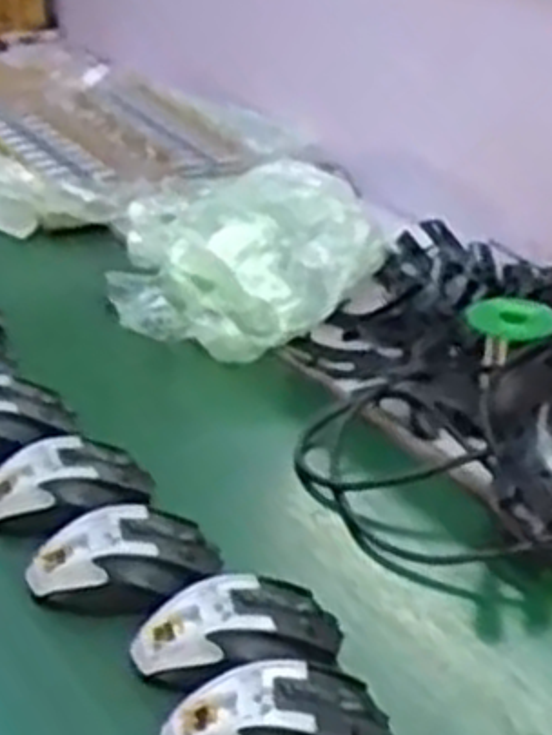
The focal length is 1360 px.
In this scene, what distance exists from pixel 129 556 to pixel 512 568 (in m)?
0.248

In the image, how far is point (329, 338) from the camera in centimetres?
116.9

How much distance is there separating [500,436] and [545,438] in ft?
0.227

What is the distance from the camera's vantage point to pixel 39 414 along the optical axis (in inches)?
38.52

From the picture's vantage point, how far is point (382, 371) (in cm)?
110.3

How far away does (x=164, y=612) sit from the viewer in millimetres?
777

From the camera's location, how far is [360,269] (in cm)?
118.8

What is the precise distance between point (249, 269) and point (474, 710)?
0.506 m

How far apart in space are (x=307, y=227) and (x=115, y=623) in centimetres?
49.5

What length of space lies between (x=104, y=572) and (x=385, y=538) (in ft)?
0.679

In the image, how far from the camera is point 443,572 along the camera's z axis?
0.871 meters

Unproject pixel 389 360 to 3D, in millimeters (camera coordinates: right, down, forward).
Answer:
(92, -5, 1113)

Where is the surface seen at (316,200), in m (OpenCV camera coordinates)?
(0.036, -0.144, 1.225)

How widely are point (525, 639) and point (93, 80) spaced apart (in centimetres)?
103.8

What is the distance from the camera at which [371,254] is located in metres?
1.200

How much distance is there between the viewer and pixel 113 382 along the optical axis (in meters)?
1.180

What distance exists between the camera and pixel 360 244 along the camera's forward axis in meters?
1.196

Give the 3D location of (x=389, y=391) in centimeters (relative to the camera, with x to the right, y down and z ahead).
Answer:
(8.6, 1.9, 104.0)
